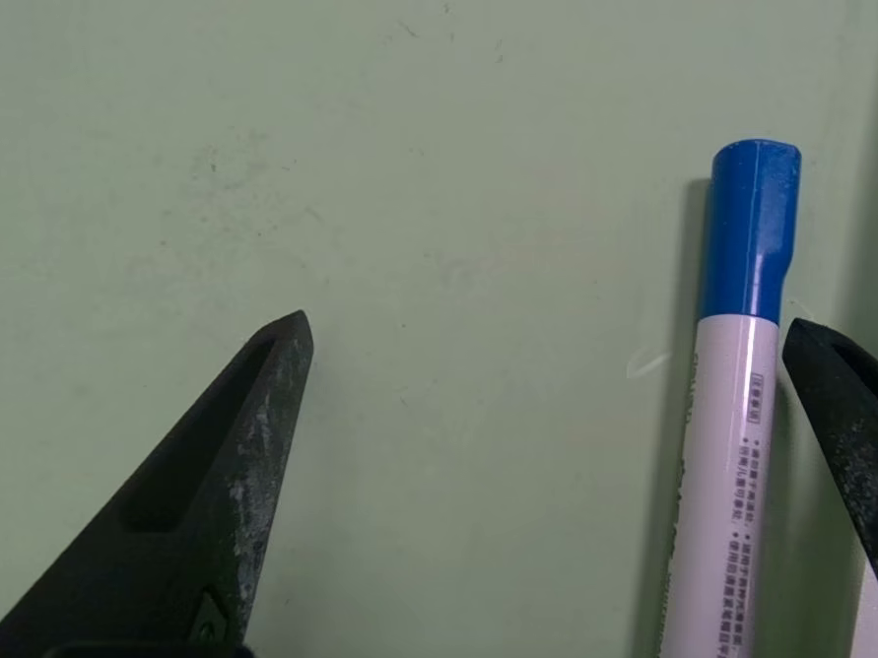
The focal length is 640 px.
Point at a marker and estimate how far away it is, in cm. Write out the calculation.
Location: (714, 562)
Edges: (688, 414), (771, 423)
Apparent size = sqrt((771 - 688)^2 + (423 - 414)^2) = 83 px
True size ≈ 1.5 cm
Distance = focal length * true size / apparent size = 640 * 1.5 / 83 = 11.6 cm
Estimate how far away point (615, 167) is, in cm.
14.4
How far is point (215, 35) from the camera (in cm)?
15.3
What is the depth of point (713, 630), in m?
0.112
